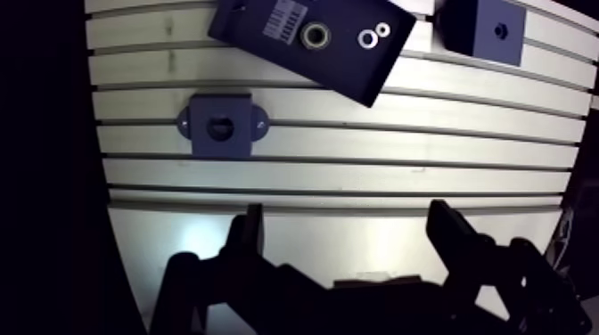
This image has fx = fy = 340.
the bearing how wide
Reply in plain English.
The bearing measures 3.3 centimetres across.
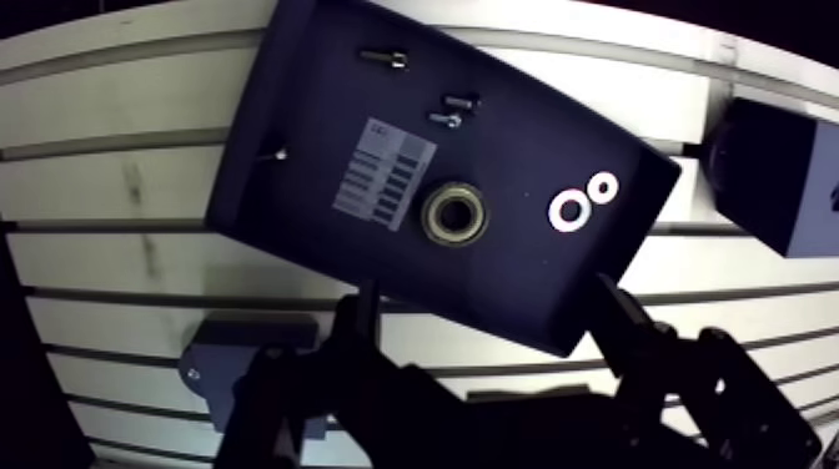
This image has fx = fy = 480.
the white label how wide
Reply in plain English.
The white label measures 3.6 centimetres across.
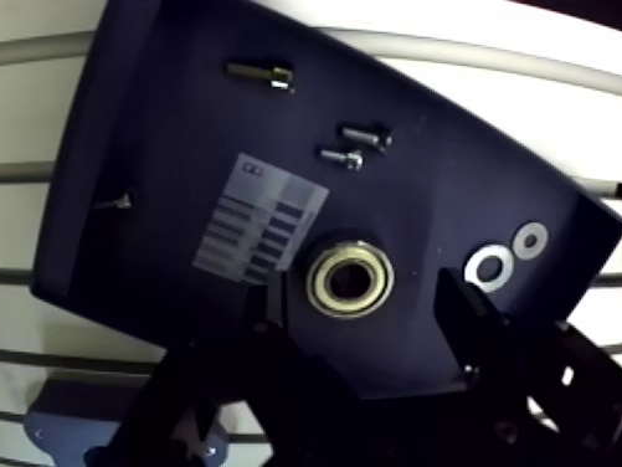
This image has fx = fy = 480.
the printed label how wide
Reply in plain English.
The printed label measures 3.6 centimetres across.
